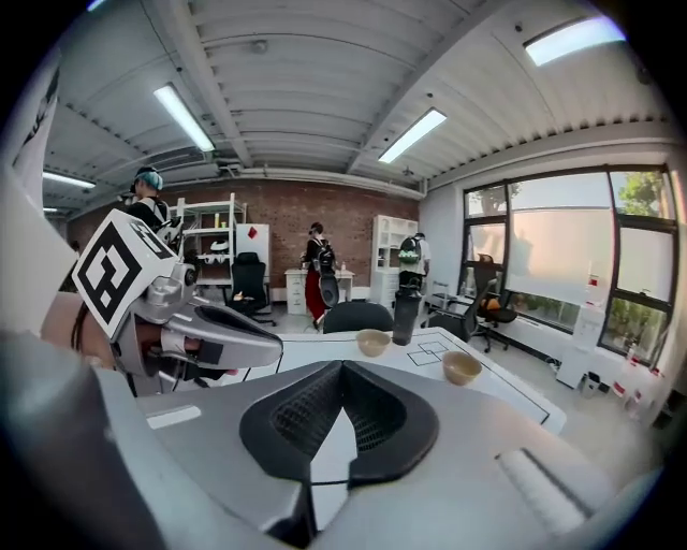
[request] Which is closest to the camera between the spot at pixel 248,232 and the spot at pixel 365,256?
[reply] spot at pixel 248,232
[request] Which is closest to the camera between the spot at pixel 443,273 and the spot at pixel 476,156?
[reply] spot at pixel 476,156
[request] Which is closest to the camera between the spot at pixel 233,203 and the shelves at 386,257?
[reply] spot at pixel 233,203
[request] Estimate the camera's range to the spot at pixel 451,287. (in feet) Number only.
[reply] 9.5
